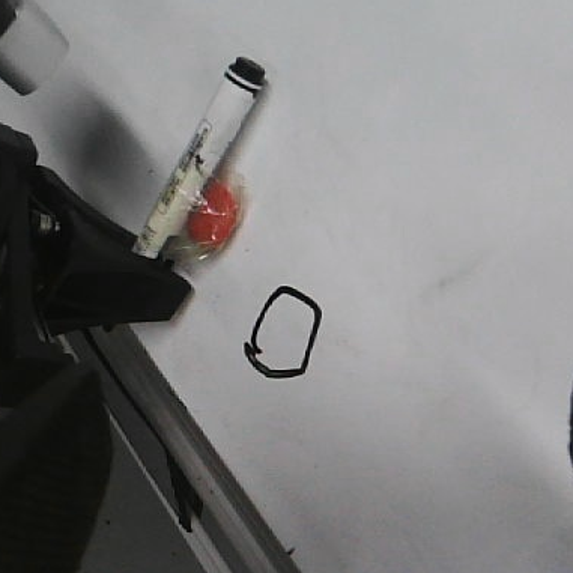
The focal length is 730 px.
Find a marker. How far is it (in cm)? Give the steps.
Pixel: (233, 101)
Edge pixels: (149, 257), (252, 62)
Size in pixels = sqrt((252 - 149)**2 + (257 - 62)**2) = 221 px
Real size ~ 9.5 cm
Depth = focal length * real size / size in pixels = 730 * 9.5 / 221 = 31.4 cm
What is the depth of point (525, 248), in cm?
23.5
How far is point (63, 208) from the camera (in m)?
0.279
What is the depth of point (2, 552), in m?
0.082
